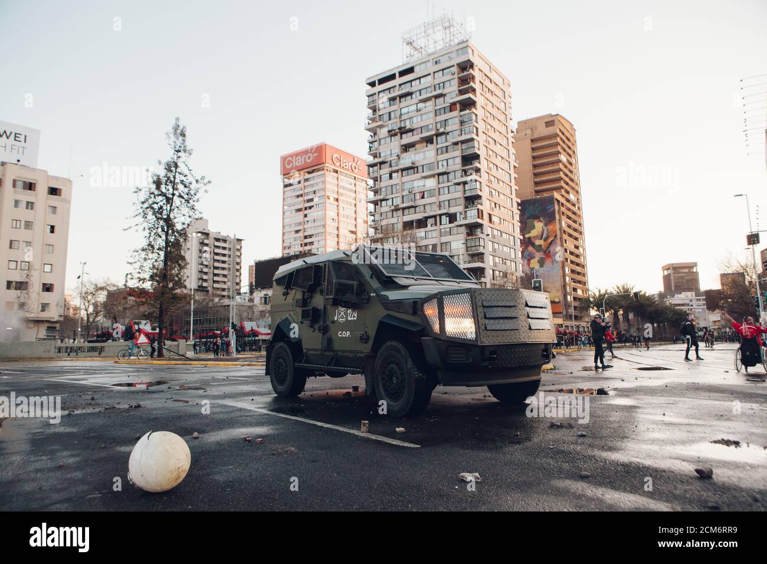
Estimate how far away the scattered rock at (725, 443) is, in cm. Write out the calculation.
Edges: (710, 441), (741, 446)
Physical span ≈ 31.1 cm
Span in pixels = √((741 − 710)² + (446 − 441)²) = 31 px
Focal length ≈ 450 px
Depth = focal length × physical span / span in pixels = 450 × 31.1 / 31 = 451.5 cm
